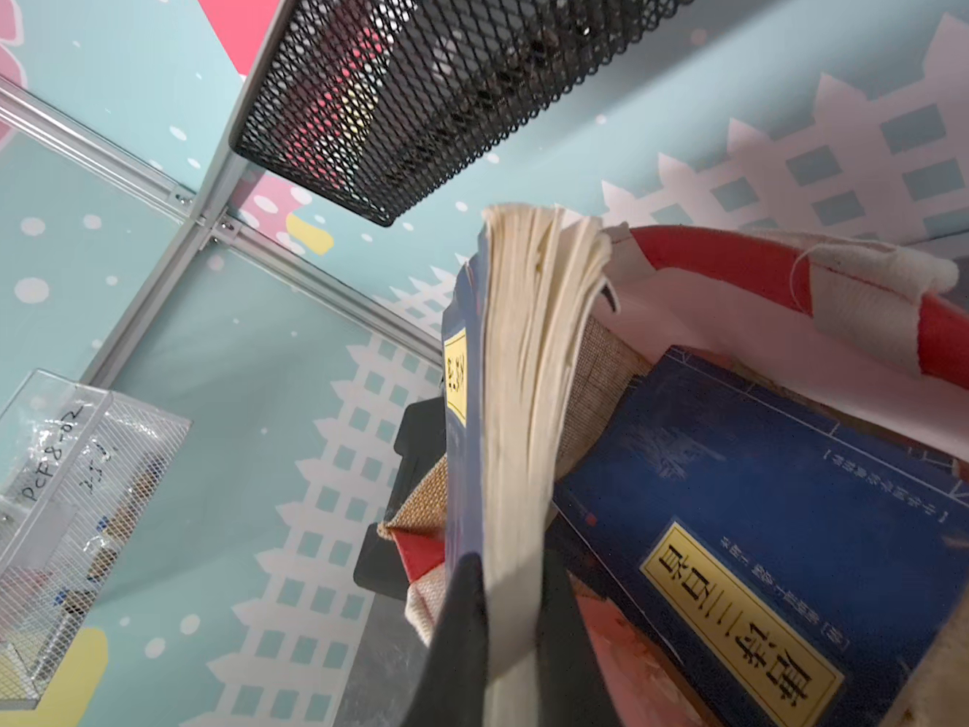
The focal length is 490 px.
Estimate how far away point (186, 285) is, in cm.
67.1
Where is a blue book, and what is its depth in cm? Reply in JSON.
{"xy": [788, 544], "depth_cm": 22.9}
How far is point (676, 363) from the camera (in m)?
0.334
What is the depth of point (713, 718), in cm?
22.0
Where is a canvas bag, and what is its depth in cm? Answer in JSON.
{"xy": [769, 310], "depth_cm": 21.4}
